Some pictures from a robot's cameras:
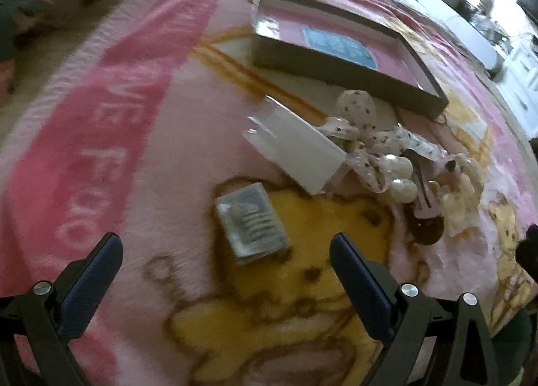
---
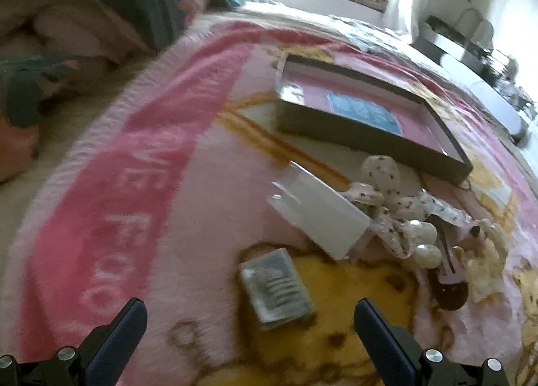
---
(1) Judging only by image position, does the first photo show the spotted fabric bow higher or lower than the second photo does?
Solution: higher
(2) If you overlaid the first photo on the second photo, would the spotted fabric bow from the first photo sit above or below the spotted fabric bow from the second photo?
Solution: above
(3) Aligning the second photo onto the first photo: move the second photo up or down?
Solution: up
